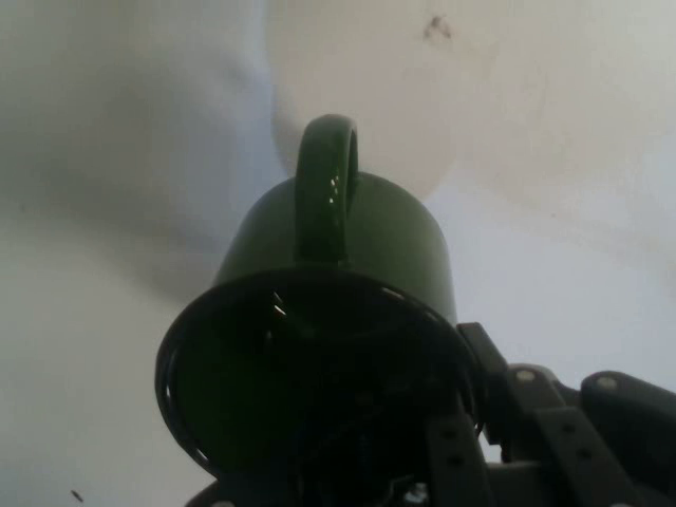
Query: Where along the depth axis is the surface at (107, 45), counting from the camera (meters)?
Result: 0.265
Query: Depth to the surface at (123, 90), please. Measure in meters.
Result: 0.272
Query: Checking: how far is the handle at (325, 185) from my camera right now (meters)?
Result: 0.148
